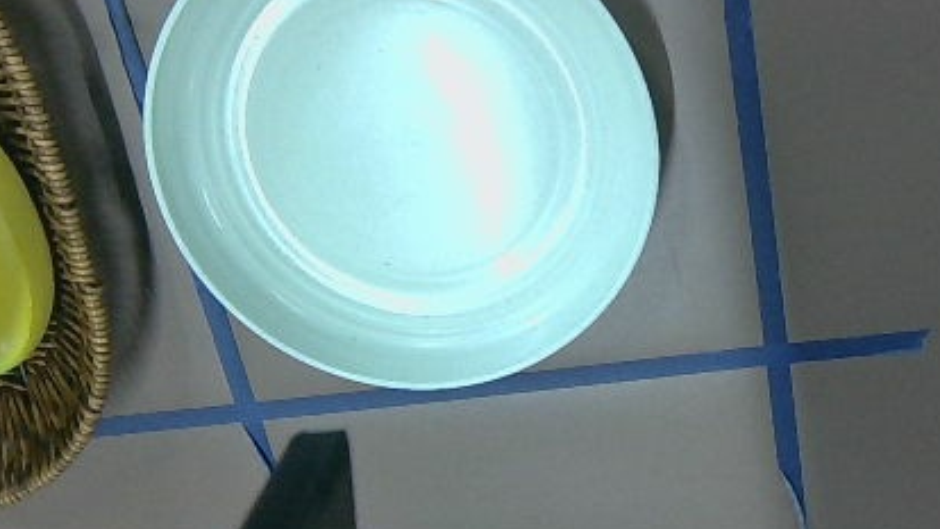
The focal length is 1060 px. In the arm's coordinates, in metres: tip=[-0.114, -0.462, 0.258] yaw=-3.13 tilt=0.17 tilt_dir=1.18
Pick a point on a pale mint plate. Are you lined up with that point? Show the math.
Pale mint plate: at (405, 150)
Where the gripper would land: (679, 54)
Gap right in the image ~ -0.108 m
Gap up in the image ~ -0.037 m
Image right, in the arm's axes = (cos(yaw), sin(yaw)) = (cos(-3.13), sin(-3.13)) = (-1.000, -0.012)
Image up, in the arm's axes = (-sin(yaw), cos(yaw)) = (0.012, -1.000)
Move = gap right * image right + gap up * image up = -0.108 * (-1.000, -0.012) + (-0.037) * (0.012, -1.000) = (0.108, 0.038) m
New position = tip + move = (-0.114, -0.462) + (0.108, 0.038) = (-0.006, -0.424) m
Length of the move = sqrt(0.108**2 + 0.038**2) = 0.114 m
Lined up (within 0.02 m)? 0.114 >= 0.02, so no
